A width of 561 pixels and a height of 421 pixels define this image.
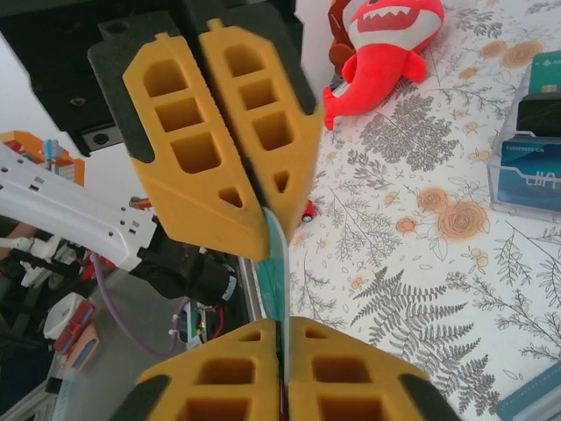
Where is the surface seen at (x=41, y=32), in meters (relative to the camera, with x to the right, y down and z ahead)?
(-0.069, -0.051, 0.098)

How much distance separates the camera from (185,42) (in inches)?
3.83

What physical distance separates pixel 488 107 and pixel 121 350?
68.3cm

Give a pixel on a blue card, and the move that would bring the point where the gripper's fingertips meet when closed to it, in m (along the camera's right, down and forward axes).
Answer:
(535, 149), offset (0.203, -0.083, 0.181)

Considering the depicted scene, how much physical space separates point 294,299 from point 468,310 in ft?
0.636

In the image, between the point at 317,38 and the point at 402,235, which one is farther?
the point at 317,38

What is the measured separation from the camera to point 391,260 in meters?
0.362

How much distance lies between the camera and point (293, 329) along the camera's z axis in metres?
0.082

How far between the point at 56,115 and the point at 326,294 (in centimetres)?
32.8

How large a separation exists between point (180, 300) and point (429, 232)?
422mm

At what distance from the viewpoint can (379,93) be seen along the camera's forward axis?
0.492 meters

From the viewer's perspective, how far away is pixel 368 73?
0.483 metres

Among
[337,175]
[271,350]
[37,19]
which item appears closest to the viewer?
[271,350]

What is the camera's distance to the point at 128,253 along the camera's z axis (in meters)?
0.388

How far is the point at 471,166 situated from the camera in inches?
14.16

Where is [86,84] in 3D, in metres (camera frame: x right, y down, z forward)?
(-0.067, -0.043, 0.117)

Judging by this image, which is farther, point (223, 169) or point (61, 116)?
point (61, 116)

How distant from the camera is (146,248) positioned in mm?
403
